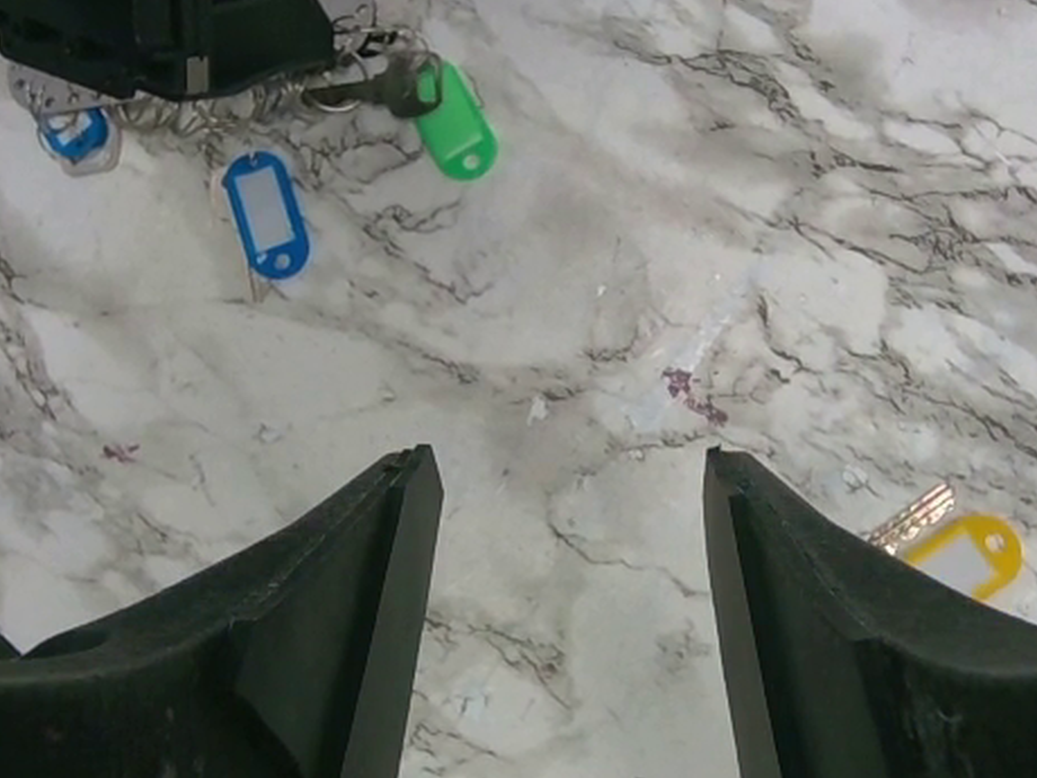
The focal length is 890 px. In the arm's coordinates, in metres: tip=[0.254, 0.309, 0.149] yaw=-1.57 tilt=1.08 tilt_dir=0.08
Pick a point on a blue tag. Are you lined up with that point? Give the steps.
Blue tag: at (260, 183)
Where the gripper would land if lowered straight down: (652, 506)
Offset right in the picture: about -0.137 m
Offset up in the picture: about 0.116 m
Picture right, in the arm's axes = (cos(yaw), sin(yaw)) = (cos(-1.57), sin(-1.57)) = (0.001, -1.000)
Picture up, in the arm's axes = (-sin(yaw), cos(yaw)) = (1.000, 0.001)
Move = offset right * picture right + offset up * picture up = -0.137 * (0.001, -1.000) + 0.116 * (1.000, 0.001) = (0.116, 0.137) m
Target = tip + move = (0.254, 0.309) + (0.116, 0.137) = (0.370, 0.446) m
Length of the move = sqrt(0.116^2 + 0.137^2) = 0.180 m
Lined up (within 0.02 m)? 0.180 >= 0.02, so no
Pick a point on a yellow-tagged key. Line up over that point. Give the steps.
Yellow-tagged key: at (970, 555)
Where the gripper would land if lowered straight down: (652, 506)
Offset right in the picture: about 0.094 m
Offset up in the picture: about -0.017 m
Picture right, in the arm's axes = (cos(yaw), sin(yaw)) = (cos(-1.57), sin(-1.57)) = (0.001, -1.000)
Picture up, in the arm's axes = (-sin(yaw), cos(yaw)) = (1.000, 0.001)
Move = offset right * picture right + offset up * picture up = 0.094 * (0.001, -1.000) + (-0.017) * (1.000, 0.001) = (-0.017, -0.094) m
Target = tip + move = (0.254, 0.309) + (-0.017, -0.094) = (0.237, 0.215) m
Length of the move = sqrt((-0.017)^2 + (-0.094)^2) = 0.096 m
Lined up to begin with (within 0.02 m)? 0.096 >= 0.02, so no
